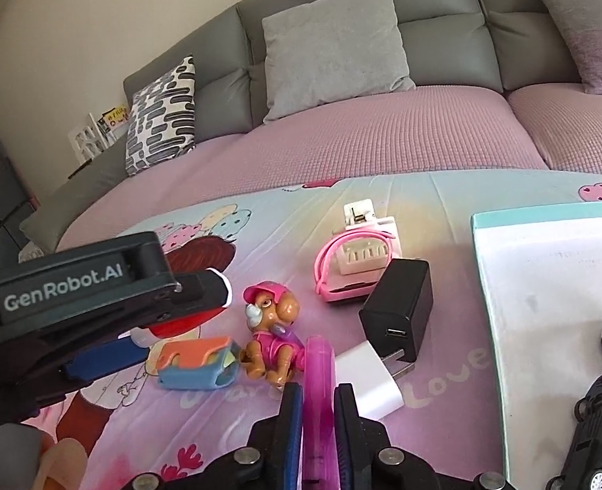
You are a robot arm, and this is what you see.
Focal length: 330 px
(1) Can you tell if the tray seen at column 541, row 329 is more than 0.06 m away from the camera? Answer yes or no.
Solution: Yes
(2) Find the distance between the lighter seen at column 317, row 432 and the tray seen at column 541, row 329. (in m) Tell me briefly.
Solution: They're about 0.148 m apart.
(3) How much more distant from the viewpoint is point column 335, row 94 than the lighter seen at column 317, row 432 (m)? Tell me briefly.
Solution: Depth difference is 0.662 m.
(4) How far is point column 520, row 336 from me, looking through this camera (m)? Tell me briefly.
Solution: 0.157 m or so.
